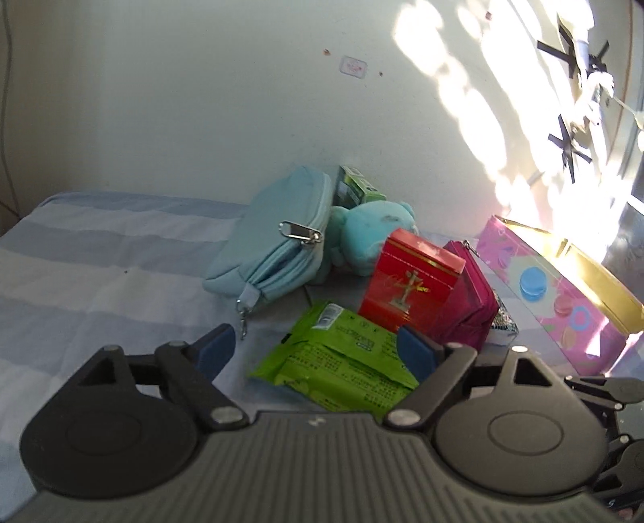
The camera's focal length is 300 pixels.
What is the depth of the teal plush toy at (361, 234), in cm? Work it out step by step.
True size: about 6.3 cm
Edge pixels: (357, 206), (367, 276)
Size in pixels = sqrt((367 - 357)^2 + (276 - 206)^2) = 71 px
Distance = focal length * true size / size in pixels = 300 * 6.3 / 71 = 26.6 cm
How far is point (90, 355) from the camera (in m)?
0.15
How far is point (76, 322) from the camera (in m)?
0.17
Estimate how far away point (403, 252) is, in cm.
19.5
